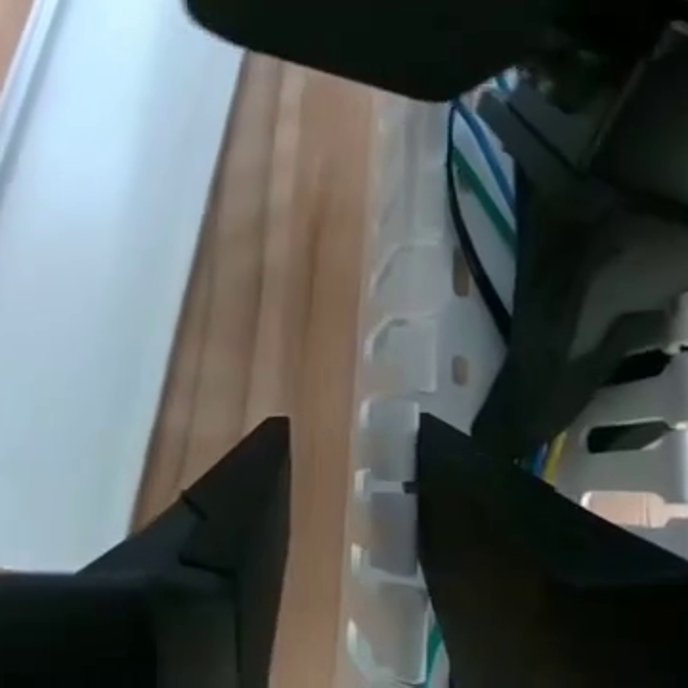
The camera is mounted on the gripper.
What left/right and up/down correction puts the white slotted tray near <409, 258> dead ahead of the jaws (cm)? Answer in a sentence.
You'd go 0.8 centimetres right and 2.9 centimetres up.
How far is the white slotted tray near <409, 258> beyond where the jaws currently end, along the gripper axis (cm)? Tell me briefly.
About 2.1 centimetres, forward only.
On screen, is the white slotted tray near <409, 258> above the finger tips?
Yes.
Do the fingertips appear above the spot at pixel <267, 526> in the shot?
Yes.
